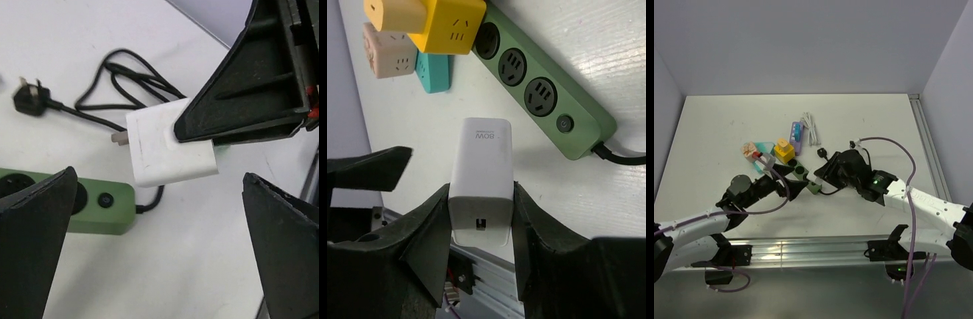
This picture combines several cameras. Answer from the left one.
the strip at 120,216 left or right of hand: Left.
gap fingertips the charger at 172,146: 0.045 m.
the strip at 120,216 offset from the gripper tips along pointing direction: 0.040 m.
